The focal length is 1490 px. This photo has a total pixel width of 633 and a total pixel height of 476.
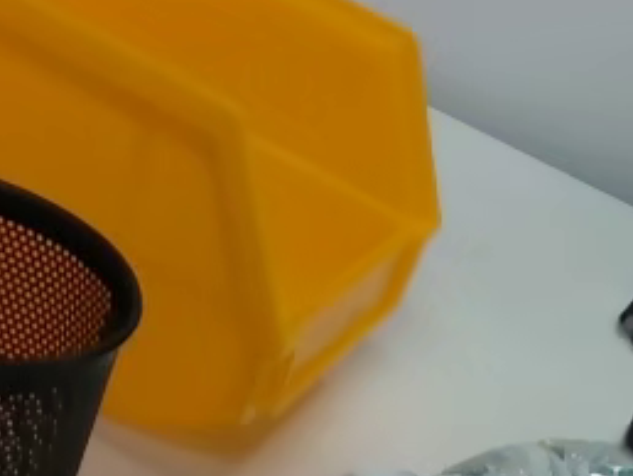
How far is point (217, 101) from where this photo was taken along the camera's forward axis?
0.408 metres

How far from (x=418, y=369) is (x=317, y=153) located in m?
0.092

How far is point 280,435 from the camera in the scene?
19.50 inches

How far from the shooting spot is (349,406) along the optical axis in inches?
20.68

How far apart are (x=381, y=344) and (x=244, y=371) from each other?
145mm

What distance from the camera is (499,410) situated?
559 mm

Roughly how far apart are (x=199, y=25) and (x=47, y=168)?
0.121m

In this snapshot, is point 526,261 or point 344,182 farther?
point 526,261

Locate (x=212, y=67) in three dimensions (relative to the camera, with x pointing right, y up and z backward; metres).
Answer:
(-0.037, 0.060, -0.546)

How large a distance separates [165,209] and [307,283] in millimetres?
126

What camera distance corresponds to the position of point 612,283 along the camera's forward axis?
70.2cm

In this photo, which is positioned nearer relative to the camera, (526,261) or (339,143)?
(339,143)

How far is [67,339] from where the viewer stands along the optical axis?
1.173 ft

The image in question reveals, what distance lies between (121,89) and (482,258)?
289 mm

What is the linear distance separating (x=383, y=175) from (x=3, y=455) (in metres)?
0.245

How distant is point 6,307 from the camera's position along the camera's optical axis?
1.204 feet

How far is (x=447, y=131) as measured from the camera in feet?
2.653

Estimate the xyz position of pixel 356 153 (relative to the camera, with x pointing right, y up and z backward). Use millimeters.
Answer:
(14, 30, -533)

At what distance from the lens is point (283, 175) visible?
543mm

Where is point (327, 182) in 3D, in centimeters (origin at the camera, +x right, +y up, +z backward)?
(0.4, 2.0, -53.7)
